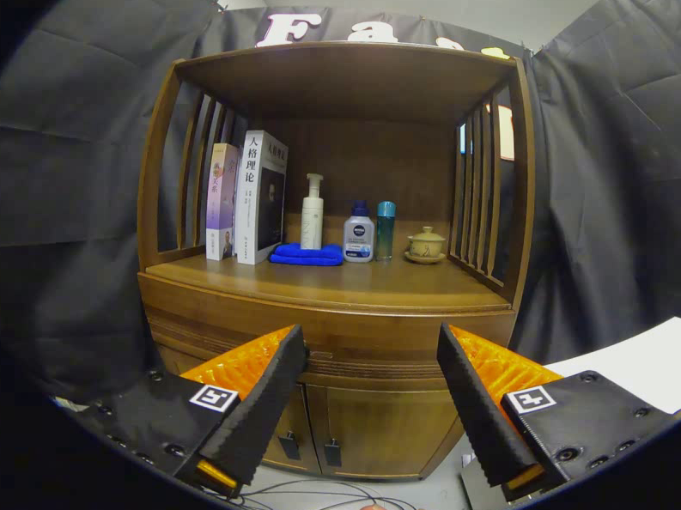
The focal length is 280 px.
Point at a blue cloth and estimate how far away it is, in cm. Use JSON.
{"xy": [289, 255], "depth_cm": 50.8}
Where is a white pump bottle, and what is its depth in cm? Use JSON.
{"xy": [313, 203], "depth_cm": 57.0}
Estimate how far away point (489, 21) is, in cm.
132.5
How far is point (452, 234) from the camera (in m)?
0.654
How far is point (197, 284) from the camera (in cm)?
32.5
